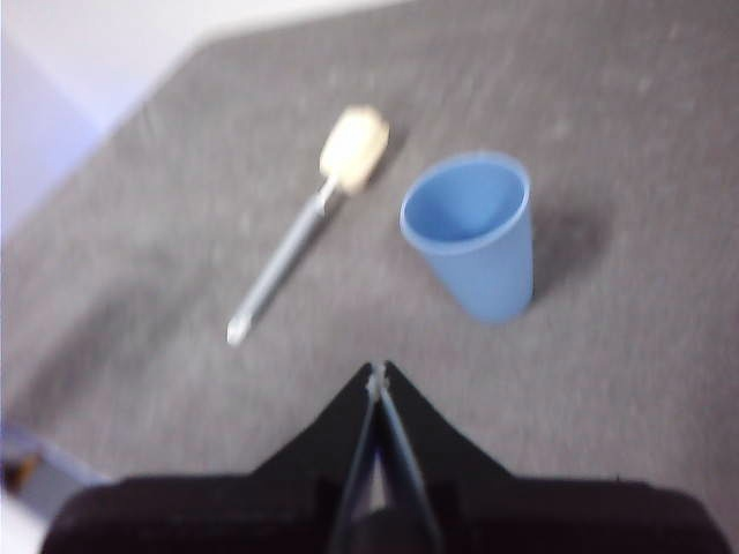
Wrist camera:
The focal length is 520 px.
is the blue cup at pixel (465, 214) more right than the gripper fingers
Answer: yes
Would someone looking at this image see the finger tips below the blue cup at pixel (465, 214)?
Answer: yes
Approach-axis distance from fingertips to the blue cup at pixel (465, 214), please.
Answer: 25.2 centimetres
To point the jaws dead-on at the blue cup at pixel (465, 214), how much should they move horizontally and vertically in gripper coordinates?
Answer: right 6.4 centimetres and down 2.2 centimetres
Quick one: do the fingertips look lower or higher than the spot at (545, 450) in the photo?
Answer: higher
